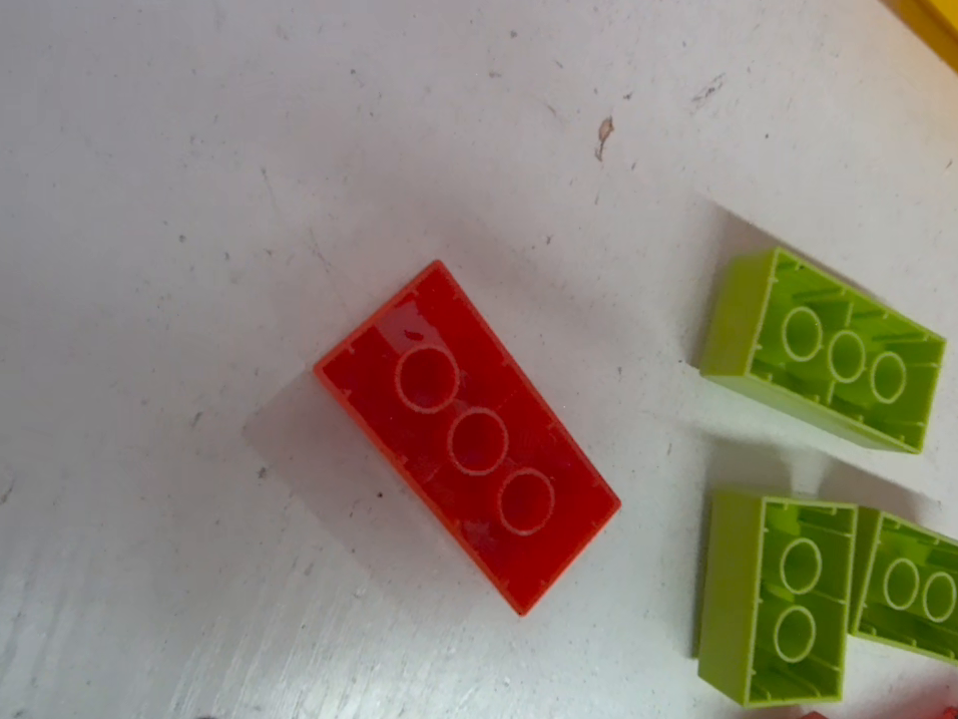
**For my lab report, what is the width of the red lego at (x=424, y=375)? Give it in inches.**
It measures about 1.2 in.

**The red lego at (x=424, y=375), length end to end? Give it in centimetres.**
Around 6.3 cm long.

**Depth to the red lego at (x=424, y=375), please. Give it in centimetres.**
Approximately 13.4 cm.

